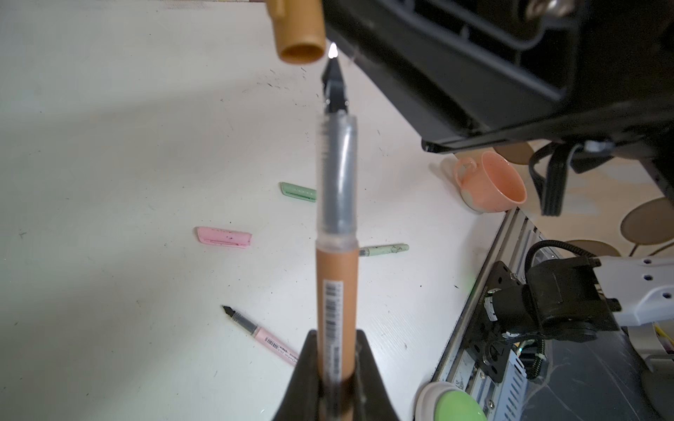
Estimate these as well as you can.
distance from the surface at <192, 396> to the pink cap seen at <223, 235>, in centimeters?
Roughly 14.1 cm
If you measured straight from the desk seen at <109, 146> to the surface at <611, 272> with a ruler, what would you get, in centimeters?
Roughly 58.9 cm
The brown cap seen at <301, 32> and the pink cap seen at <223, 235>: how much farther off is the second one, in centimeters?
Roughly 21.4 cm
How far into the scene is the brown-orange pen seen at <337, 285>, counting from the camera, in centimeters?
Roughly 6.3 cm
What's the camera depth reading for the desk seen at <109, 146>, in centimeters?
Roughly 27.2 cm
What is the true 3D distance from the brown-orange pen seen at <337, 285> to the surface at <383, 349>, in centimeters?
Roughly 28.2 cm
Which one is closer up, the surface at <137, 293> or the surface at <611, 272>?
The surface at <137, 293>
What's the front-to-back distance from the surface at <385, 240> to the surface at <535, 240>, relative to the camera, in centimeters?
Roughly 17.4 cm
